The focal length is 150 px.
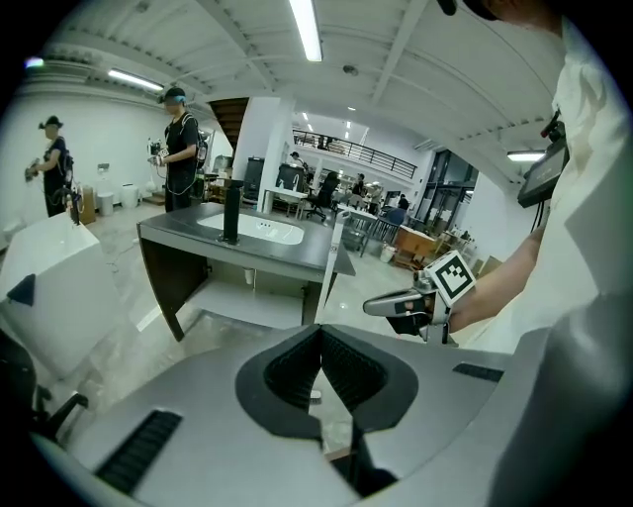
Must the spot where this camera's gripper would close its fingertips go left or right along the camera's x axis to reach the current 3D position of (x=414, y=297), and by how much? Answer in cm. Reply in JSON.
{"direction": "right", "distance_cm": 15.3}

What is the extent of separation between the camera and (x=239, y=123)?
2.93 meters

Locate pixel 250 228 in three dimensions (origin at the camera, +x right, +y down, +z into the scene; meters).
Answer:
(-0.340, -0.128, 0.723)

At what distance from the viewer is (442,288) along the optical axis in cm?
18.5

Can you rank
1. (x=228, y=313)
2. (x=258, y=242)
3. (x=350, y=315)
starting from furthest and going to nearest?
(x=350, y=315)
(x=228, y=313)
(x=258, y=242)

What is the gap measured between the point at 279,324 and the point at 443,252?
4787mm

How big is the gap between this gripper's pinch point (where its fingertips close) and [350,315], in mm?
1315

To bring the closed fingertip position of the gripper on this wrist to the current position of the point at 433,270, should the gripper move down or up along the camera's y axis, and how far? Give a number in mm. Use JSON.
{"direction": "up", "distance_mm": 26}

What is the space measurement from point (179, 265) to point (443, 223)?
638.6 cm

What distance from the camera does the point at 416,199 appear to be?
189.31 inches

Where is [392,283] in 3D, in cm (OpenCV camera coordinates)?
(108.4, 44.2, 201.8)

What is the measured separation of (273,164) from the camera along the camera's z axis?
244.9cm

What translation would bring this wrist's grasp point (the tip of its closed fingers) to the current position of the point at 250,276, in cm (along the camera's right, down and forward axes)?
(-32.1, 5.7, 55.6)

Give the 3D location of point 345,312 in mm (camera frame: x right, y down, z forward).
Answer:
(260, 544, 1309)

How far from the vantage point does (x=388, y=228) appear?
3.43 meters

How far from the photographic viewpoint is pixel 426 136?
2.21 m

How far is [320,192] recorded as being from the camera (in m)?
3.31

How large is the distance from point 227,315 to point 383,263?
2.55 metres

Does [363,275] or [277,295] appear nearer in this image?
[277,295]

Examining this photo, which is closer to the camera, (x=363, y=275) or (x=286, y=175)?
(x=363, y=275)

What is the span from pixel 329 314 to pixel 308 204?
2727mm

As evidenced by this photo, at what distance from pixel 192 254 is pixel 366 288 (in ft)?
5.67

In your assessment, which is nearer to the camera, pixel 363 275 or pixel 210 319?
pixel 210 319

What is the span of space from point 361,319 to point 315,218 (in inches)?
102.84

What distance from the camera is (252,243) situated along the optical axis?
44.9 cm

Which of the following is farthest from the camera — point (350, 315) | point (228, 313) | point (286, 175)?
point (286, 175)

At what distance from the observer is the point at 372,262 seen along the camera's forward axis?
2.54 metres
